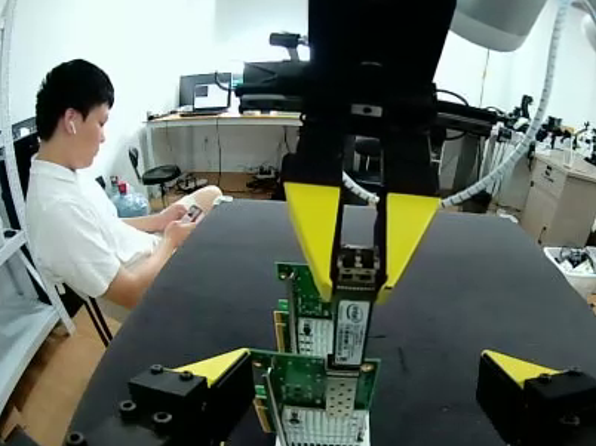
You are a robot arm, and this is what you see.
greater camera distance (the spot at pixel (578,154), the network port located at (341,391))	The spot at pixel (578,154).
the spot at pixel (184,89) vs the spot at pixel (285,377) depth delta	277 centimetres.
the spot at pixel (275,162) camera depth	312 centimetres.
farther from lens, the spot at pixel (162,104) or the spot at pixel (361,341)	The spot at pixel (162,104).
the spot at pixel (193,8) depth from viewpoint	259 centimetres.
